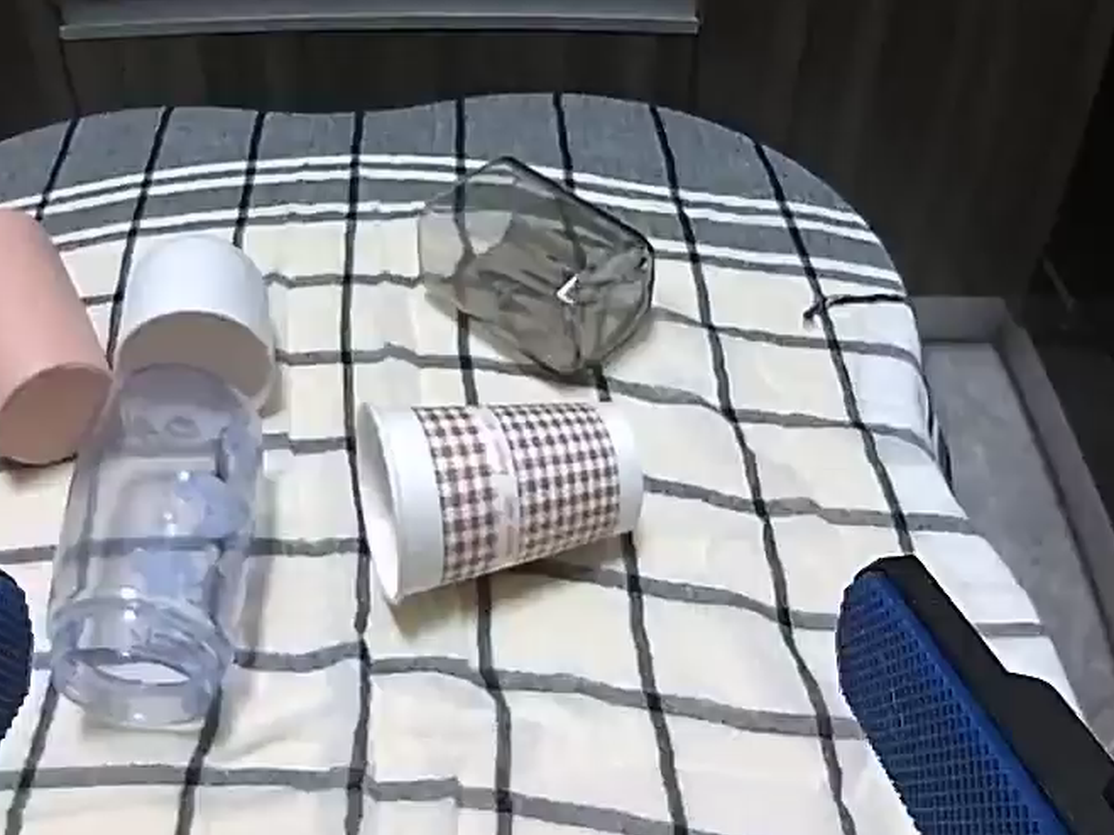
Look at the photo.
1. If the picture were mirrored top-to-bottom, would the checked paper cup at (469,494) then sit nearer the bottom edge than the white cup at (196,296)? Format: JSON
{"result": "no"}
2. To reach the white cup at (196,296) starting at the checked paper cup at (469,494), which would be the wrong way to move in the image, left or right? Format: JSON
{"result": "right"}
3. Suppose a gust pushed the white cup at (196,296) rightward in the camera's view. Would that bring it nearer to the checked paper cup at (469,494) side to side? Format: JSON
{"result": "yes"}
